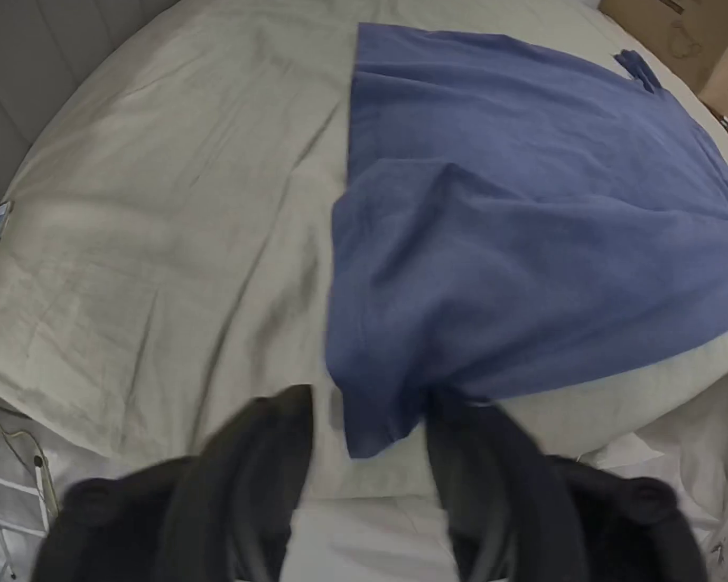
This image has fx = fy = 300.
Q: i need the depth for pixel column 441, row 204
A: 0.153 meters
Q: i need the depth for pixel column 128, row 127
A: 0.206 meters
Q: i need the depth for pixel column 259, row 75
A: 0.223 meters
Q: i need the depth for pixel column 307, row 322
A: 0.140 meters
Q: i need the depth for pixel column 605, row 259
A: 0.144 meters
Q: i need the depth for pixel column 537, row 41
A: 0.275 meters
